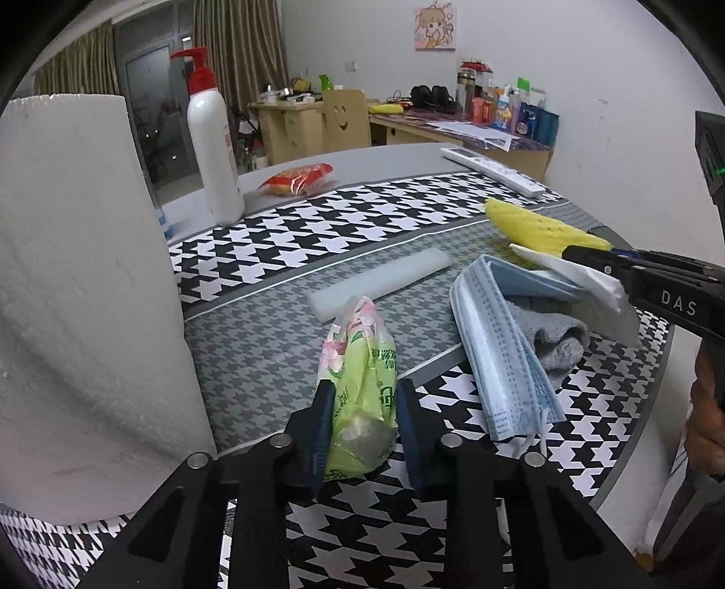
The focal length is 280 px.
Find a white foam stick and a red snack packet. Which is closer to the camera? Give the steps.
White foam stick: pixel (381, 283), depth ~ 18.3 cm
Red snack packet: pixel (296, 179), depth ~ 28.4 cm
Comparison: 18.3 < 28.4
Closer to the camera: white foam stick
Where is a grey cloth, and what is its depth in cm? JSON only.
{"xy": [558, 335], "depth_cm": 11.4}
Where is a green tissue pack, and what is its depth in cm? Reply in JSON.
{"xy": [363, 362], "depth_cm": 10.9}
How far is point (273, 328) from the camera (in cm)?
16.7
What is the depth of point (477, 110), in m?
0.817
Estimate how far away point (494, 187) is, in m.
0.333
